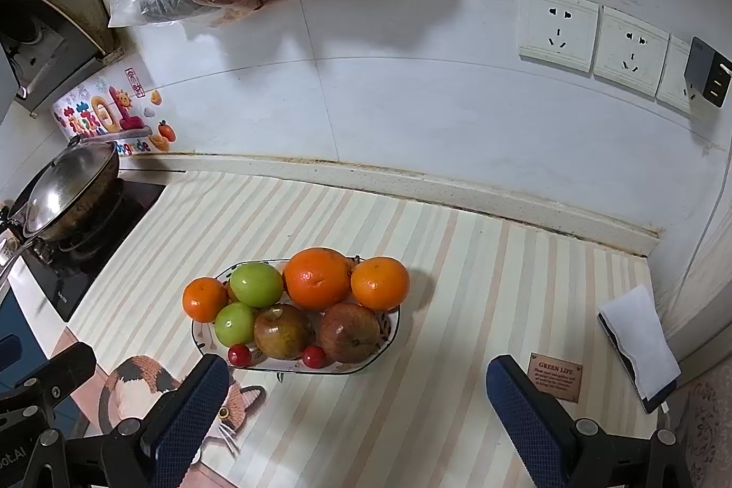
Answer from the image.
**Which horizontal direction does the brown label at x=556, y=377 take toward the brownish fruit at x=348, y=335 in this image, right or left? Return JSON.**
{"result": "left"}

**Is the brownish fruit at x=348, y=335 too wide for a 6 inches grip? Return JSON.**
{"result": false}

